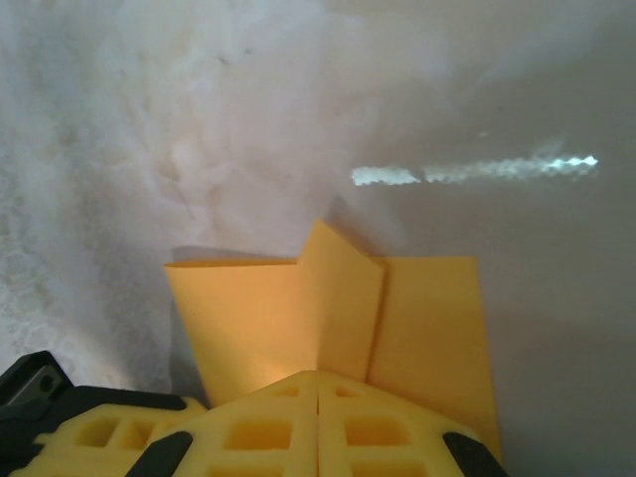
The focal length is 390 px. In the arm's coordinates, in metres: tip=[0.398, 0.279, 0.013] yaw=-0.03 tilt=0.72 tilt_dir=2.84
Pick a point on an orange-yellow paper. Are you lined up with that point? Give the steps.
Orange-yellow paper: pixel (394, 323)
Spot straight below the gripper: (320, 390)
Offset right in the picture ≈ 0.020 m
Offset up in the picture ≈ 0.025 m
Picture right, in the arm's axes = (cos(yaw), sin(yaw)) = (cos(-0.03), sin(-0.03)) = (1.000, -0.030)
Picture up, in the arm's axes = (-sin(yaw), cos(yaw)) = (0.030, 1.000)
Move = offset right * picture right + offset up * picture up = 0.020 * (1.000, -0.030) + 0.025 * (0.030, 1.000) = (0.021, 0.024) m
Goal = tip + move = (0.398, 0.279) + (0.021, 0.024) = (0.419, 0.303) m
Distance to move = sqrt(0.021^2 + 0.024^2) = 0.032 m
Lined up (within 0.02 m)? 0.032 >= 0.02, so no
